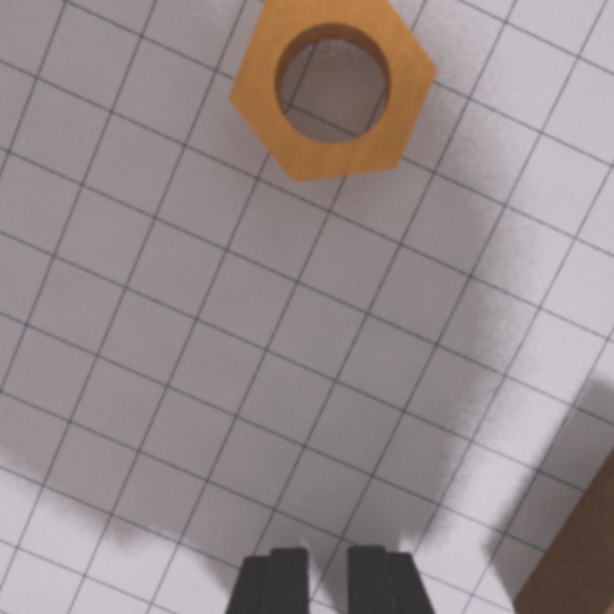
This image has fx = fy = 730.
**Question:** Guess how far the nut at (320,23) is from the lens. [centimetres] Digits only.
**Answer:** 9.9

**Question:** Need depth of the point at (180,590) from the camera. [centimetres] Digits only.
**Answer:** 13.1

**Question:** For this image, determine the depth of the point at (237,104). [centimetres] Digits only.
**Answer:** 10.1

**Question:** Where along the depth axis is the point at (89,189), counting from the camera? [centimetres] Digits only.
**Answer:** 11.8

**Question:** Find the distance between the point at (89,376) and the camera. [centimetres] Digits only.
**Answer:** 12.4

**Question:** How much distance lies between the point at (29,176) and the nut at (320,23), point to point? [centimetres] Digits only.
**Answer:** 5.4

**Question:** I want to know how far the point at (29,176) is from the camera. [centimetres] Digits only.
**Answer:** 11.8

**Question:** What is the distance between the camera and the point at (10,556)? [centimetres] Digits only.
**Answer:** 13.1

